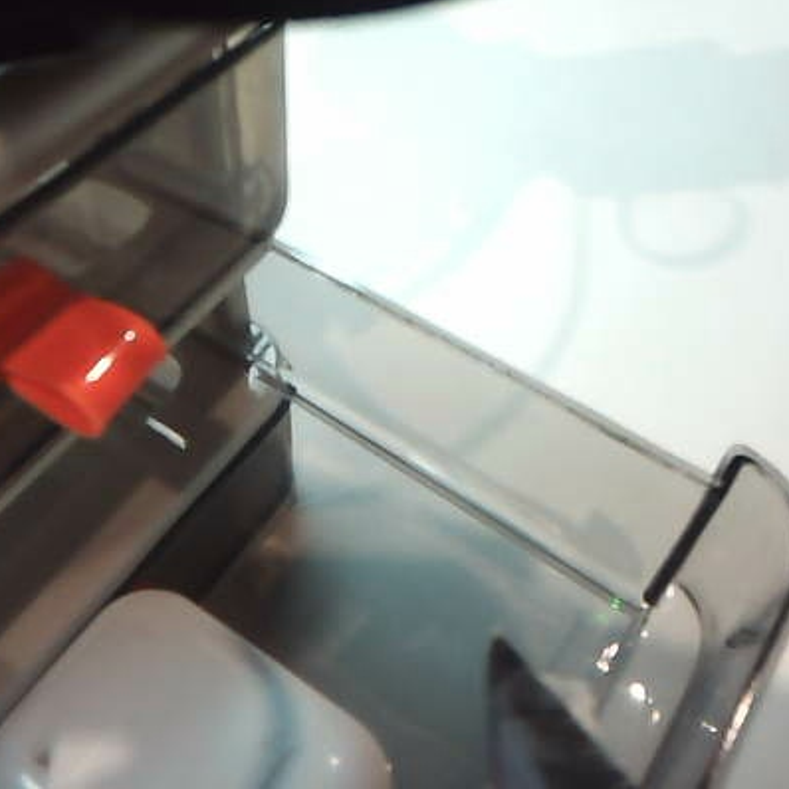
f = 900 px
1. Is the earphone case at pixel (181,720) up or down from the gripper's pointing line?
down
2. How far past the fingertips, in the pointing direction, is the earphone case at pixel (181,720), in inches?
1.0
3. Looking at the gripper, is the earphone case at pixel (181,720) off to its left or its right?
left
